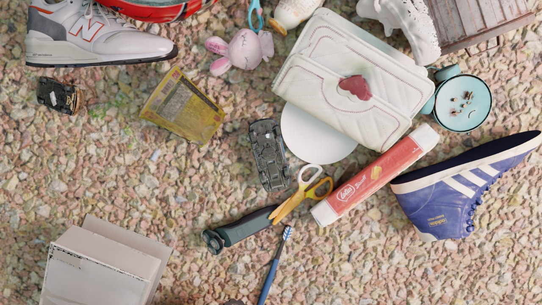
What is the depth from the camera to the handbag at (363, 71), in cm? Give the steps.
Edges: (294, 45), (415, 116)
Real size parallel to the image plane ≈ 20.3 cm
Size in pixels = √((415 - 294)² + (116 - 45)²) = 140 px
Focal length ≈ 390 px
Distance from the camera = focal length × real size / size in pixels = 390 × 20.3 / 140 = 56.5 cm
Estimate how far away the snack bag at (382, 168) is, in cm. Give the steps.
Edges: (315, 221), (434, 131)
Real size parallel to the image plane ≈ 23.5 cm
Size in pixels = √((434 - 315)² + (221 - 131)²) = 149 px
Distance from the camera = focal length × real size / size in pixels = 390 × 23.5 / 149 = 61.5 cm
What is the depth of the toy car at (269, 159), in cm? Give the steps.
Edges: (261, 119), (277, 191)
Real size parallel to the image plane ≈ 12.0 cm
Size in pixels = √((277 - 261)² + (191 - 119)²) = 74 px
Distance from the camera = focal length × real size / size in pixels = 390 × 12.0 / 74 = 63.2 cm
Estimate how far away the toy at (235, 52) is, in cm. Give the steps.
Edges: (205, 46), (272, 34)
Real size parallel to the image plane ≈ 10.5 cm
Size in pixels = √((272 - 205)² + (46 - 34)²) = 68 px
Distance from the camera = focal length × real size / size in pixels = 390 × 10.5 / 68 = 60.2 cm
